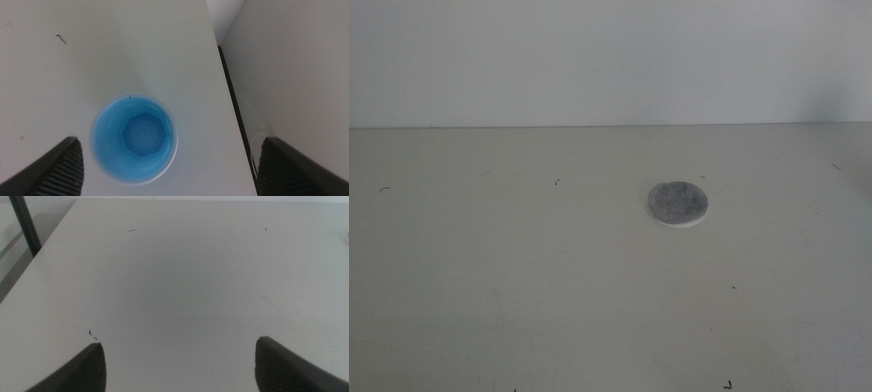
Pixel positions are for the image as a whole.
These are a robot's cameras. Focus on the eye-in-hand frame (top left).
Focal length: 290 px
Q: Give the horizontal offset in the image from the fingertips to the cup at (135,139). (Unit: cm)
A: I'd say 2.8 cm to the left.
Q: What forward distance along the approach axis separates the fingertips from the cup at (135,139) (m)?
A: Roughly 0.169 m.
